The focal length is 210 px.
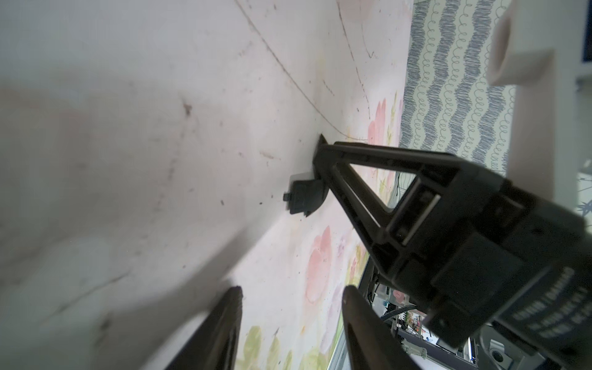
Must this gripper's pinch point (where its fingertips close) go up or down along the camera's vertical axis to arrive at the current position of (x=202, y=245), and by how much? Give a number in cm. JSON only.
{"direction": "up", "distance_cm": 2.7}

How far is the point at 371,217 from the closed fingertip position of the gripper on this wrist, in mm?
60

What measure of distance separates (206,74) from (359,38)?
0.568 ft

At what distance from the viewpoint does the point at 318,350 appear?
8.71 inches

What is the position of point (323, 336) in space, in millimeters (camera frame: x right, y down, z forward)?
(35, 163, 231)

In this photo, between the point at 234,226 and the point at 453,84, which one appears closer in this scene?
the point at 234,226

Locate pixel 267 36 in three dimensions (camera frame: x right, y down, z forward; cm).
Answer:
(-1.1, -5.9, 9.2)

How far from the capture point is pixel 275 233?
120mm

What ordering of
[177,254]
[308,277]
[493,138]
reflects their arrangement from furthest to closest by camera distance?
1. [493,138]
2. [308,277]
3. [177,254]

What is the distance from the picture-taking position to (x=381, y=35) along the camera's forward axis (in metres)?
0.251

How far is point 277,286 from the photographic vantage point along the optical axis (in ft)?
0.430

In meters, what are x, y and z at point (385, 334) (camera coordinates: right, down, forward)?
(0.030, 0.046, 0.066)

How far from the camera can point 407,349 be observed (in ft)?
8.458

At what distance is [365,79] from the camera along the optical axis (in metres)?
0.220

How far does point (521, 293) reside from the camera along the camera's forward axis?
0.075 meters

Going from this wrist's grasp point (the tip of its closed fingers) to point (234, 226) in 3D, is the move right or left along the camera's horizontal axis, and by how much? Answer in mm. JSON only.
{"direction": "left", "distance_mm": 26}

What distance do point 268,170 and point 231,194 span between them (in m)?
0.025

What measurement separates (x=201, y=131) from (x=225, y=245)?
0.150ft

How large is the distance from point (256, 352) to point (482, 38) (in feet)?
2.104

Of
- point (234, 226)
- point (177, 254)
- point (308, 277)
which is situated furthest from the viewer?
point (308, 277)

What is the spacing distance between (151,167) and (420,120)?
64.5 centimetres

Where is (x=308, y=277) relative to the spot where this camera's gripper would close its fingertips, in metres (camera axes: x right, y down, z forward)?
(0.013, 0.024, 0.073)

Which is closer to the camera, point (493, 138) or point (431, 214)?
point (431, 214)

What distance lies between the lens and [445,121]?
0.527m

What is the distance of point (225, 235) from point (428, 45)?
61.5cm

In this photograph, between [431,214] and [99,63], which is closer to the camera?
[99,63]

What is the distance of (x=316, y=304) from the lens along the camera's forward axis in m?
0.196
